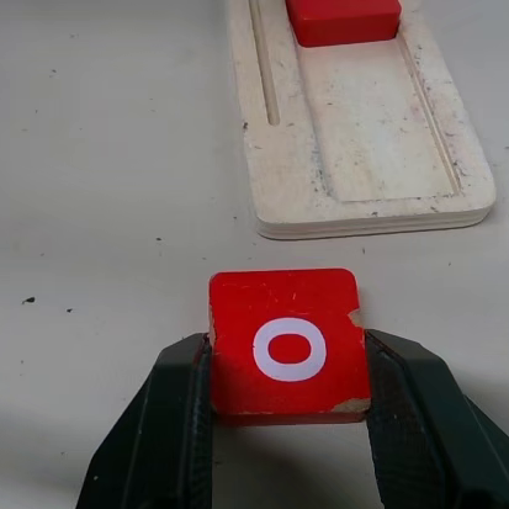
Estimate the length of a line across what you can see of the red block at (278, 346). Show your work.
Physical size ~ 2.9 cm
Edges: (213, 348), (363, 344)
Apparent size = sqrt((363 - 213)**2 + (348 - 344)**2) = 150 px
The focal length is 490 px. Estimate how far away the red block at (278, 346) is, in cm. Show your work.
Depth = focal length * physical size / apparent size = 490 * 2.9 / 150 = 9.5 cm
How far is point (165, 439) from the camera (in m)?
0.07
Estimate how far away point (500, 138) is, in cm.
12.7
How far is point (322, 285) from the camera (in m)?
0.10
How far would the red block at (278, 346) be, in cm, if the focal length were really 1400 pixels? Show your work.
Depth = focal length * physical size / apparent size = 1400 * 2.9 / 150 = 27.1 cm
